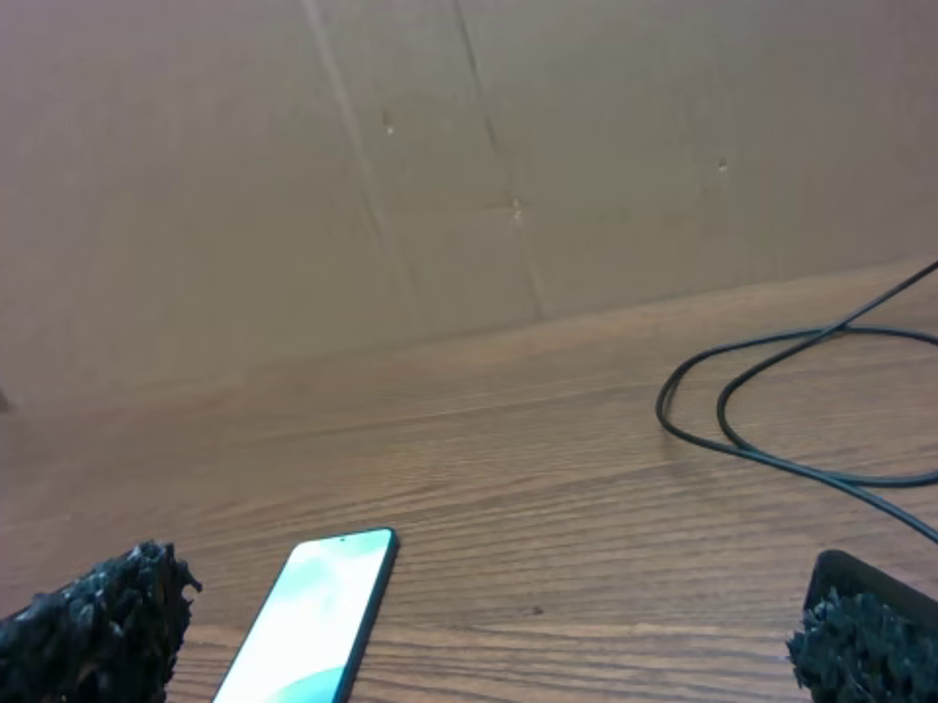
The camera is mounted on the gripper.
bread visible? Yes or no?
No.
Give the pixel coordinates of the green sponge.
Green sponge not visible.
Locate a phone with one point.
(x=315, y=616)
